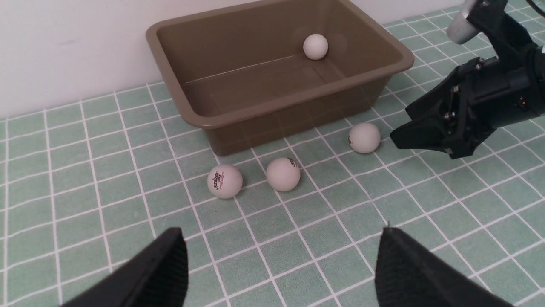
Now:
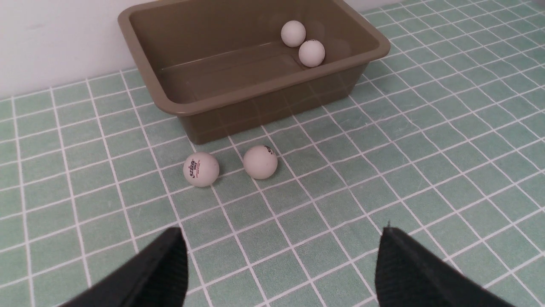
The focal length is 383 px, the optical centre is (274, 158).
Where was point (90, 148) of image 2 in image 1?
[118, 159]
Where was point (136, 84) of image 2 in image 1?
[162, 97]
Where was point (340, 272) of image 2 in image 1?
[364, 287]
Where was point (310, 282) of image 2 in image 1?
[333, 296]
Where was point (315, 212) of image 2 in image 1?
[338, 226]
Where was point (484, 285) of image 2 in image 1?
[513, 304]
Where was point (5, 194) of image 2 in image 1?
[36, 204]
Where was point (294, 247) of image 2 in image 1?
[316, 261]
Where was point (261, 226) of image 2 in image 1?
[283, 239]
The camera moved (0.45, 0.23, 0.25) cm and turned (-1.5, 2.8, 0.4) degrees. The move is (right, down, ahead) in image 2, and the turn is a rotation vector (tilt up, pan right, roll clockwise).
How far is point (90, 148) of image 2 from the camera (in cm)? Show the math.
Same point in image 1: (118, 159)
Lens distortion: small
Corrected for the turn = (118, 159) rotated by (1.5, -2.8, -0.4) degrees = (96, 150)
Parallax in x = 96 - 90 = 6 px, too small to triangulate
Depth ~ 46.9 cm
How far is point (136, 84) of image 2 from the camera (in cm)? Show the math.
Same point in image 1: (162, 97)
Lens distortion: small
Corrected for the turn = (162, 97) rotated by (1.5, -2.8, -0.4) degrees = (140, 86)
Parallax in x = 140 - 136 = 4 px, too small to triangulate
Depth ~ 55.3 cm
